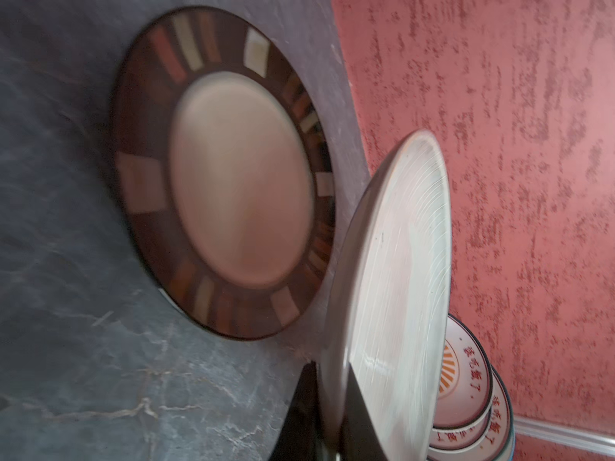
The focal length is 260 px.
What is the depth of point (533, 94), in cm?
38.4
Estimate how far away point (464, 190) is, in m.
0.492
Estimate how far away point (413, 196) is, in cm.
15.4
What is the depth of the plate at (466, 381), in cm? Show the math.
Actual span: about 13.8 cm
Opposite edges: (459, 432), (473, 334)
Apparent span = sqrt((473 - 459)^2 + (432 - 334)^2) = 99 px
Depth = focal length * actual span / apparent span = 260 * 13.8 / 99 = 36.2 cm
